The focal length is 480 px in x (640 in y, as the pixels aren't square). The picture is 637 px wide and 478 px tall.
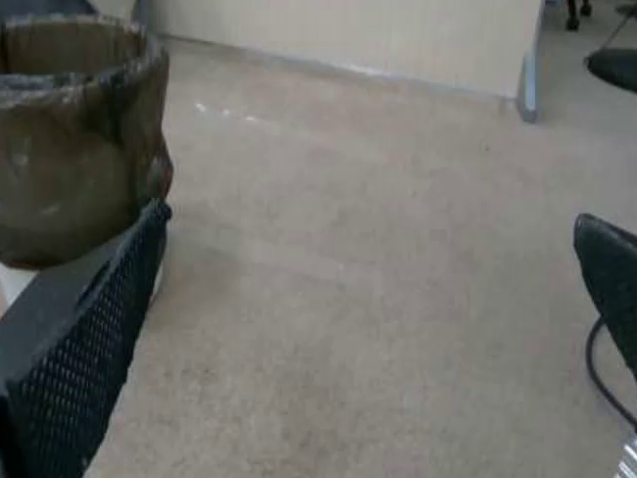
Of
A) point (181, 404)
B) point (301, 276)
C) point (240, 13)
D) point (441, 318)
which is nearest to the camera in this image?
point (181, 404)

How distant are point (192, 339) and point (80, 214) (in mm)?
165

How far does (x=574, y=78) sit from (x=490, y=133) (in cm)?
62.3

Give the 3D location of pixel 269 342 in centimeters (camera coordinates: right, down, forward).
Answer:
(-6.1, 9.5, 59.1)

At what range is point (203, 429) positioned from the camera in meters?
0.492

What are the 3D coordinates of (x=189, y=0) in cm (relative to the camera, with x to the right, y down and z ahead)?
(-39.6, -54.9, 148.0)

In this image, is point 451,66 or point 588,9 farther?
point 588,9

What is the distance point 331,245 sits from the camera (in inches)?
29.74

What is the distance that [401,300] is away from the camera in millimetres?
665

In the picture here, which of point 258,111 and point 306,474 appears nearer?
point 306,474

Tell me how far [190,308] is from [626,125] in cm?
121.7

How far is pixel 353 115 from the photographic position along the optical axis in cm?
117.0

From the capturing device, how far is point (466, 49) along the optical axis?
1324mm

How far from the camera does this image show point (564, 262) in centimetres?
76.0

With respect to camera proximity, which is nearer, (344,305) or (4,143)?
(4,143)

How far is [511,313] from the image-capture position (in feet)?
2.152

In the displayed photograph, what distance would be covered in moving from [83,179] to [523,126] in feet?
3.431

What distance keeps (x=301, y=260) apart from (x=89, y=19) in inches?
14.81

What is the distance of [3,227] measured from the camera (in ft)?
1.683

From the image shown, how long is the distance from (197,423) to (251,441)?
59 mm

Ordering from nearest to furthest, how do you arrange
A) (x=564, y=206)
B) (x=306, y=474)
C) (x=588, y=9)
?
(x=306, y=474)
(x=564, y=206)
(x=588, y=9)

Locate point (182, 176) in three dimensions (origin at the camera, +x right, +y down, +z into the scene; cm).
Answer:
(-25.3, -8.7, 90.2)

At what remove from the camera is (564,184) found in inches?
38.17
